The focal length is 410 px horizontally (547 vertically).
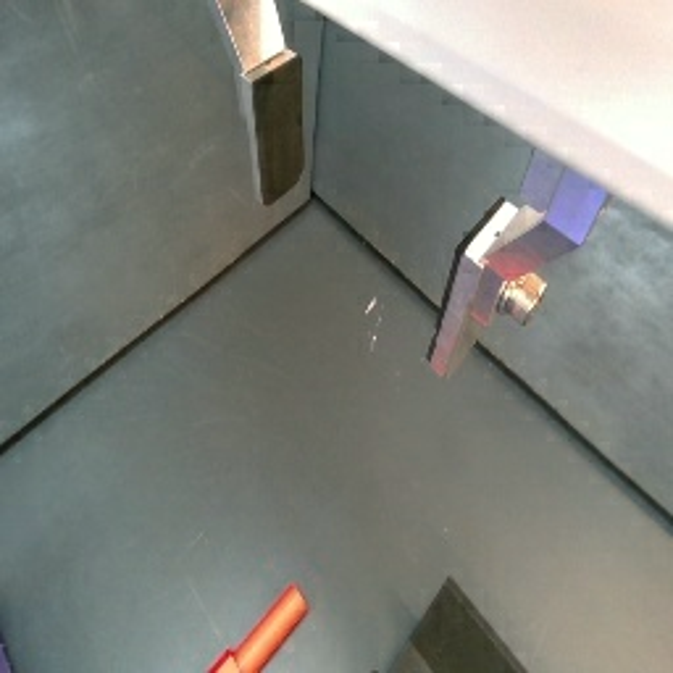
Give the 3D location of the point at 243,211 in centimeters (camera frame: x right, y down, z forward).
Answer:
(-8.1, -9.1, 39.2)

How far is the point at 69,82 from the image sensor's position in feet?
1.02

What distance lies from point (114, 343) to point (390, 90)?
30.4 centimetres

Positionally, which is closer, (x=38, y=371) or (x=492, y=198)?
(x=38, y=371)

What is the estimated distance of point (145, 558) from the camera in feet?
0.89

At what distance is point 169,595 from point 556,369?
305 mm

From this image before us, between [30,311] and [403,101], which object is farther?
[403,101]

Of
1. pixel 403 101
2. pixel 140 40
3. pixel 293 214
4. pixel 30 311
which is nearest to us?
pixel 30 311

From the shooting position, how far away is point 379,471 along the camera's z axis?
0.30 metres

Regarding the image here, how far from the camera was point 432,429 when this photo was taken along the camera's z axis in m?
0.32

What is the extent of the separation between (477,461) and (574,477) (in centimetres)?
7.1

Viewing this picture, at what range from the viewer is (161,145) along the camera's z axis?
1.146ft

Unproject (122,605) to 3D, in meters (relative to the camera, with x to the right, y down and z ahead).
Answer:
(-0.131, 0.127, 0.259)

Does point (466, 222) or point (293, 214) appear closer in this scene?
point (466, 222)

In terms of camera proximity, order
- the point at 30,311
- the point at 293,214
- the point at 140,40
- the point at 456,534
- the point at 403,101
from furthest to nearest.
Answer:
the point at 293,214, the point at 403,101, the point at 140,40, the point at 30,311, the point at 456,534

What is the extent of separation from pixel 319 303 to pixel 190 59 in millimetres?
196

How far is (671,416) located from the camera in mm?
283

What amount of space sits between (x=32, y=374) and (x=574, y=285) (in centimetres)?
41.7

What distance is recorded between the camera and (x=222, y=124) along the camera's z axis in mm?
375

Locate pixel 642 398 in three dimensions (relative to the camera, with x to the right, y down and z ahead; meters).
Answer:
(0.225, 0.032, 0.292)

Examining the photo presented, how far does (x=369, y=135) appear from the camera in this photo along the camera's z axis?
406 millimetres

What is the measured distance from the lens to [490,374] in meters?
0.34

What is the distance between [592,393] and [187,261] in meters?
0.34
